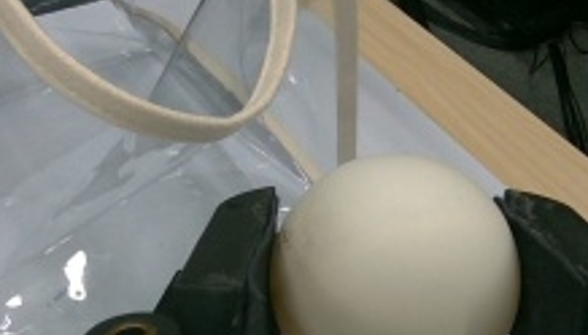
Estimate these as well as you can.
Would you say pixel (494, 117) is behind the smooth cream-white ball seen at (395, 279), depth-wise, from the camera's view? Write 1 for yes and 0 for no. 1
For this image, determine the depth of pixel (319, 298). 83 mm
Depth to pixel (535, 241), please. 82 mm
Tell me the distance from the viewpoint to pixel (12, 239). 326 mm
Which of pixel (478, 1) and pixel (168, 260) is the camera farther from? pixel (478, 1)
